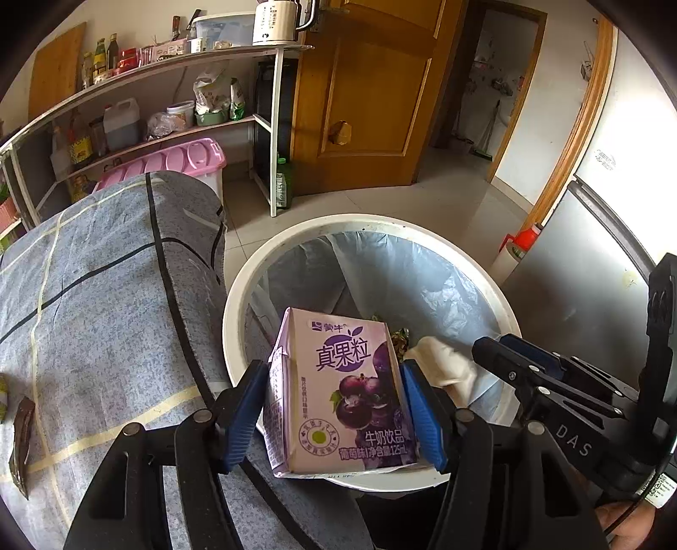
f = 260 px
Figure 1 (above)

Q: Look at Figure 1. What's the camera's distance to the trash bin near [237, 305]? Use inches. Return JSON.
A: {"answer_in": 6.8}
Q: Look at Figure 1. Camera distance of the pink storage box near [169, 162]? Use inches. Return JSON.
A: {"answer_in": 28.1}
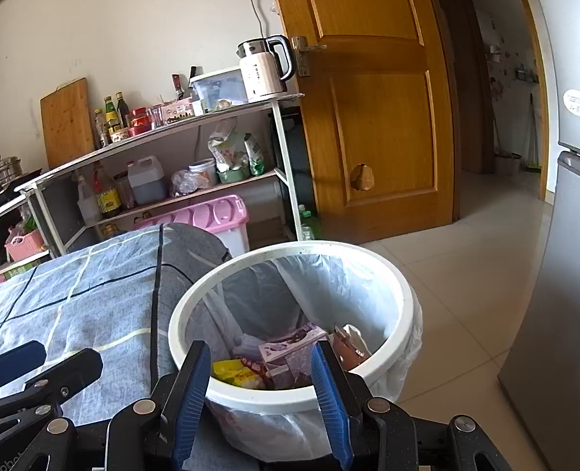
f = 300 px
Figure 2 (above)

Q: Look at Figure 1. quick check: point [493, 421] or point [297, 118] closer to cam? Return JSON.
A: {"answer": "point [493, 421]"}
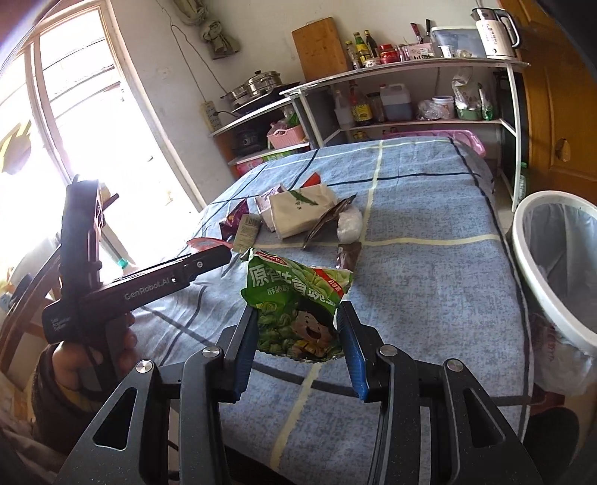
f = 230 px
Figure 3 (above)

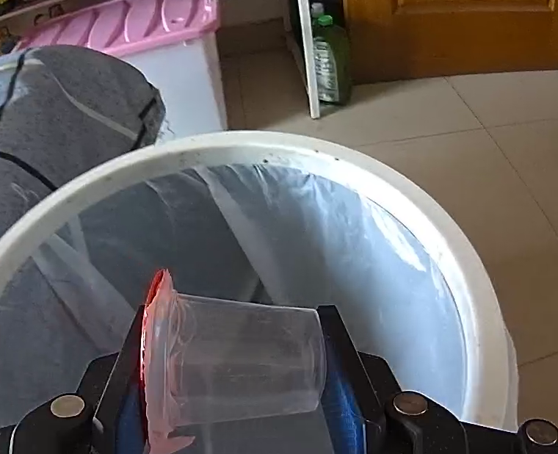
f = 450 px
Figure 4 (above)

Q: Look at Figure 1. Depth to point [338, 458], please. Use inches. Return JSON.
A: {"answer_in": 3.2}
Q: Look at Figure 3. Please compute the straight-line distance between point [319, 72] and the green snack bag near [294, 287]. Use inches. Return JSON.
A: {"answer_in": 59.7}
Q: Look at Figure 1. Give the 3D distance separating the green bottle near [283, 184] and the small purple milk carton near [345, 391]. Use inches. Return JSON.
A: {"answer_in": 42.0}
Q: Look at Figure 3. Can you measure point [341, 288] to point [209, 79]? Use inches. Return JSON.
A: {"answer_in": 71.1}
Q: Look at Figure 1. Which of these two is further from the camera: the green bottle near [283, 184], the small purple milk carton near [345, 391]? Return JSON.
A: {"answer": "green bottle"}
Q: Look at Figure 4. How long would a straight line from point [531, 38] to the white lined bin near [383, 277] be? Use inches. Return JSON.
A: {"answer_in": 50.0}
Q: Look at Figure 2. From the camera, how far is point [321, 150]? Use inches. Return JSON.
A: {"answer_in": 49.1}
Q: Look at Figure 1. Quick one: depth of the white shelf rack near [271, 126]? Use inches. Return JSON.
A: {"answer_in": 30.8}
